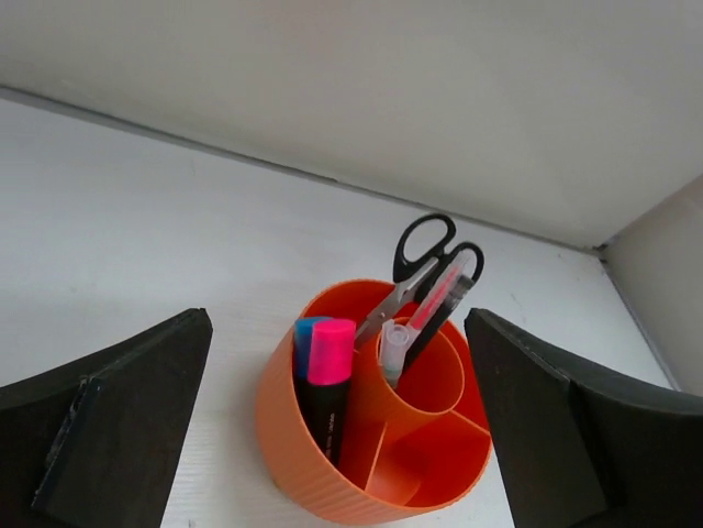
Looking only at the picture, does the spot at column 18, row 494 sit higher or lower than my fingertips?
Lower.
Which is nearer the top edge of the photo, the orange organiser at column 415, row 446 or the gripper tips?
The gripper tips.
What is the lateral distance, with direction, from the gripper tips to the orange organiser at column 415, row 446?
4.9 cm to the right.
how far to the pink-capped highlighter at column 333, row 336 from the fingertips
About 8.2 cm.
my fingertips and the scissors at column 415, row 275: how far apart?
About 17.0 cm.
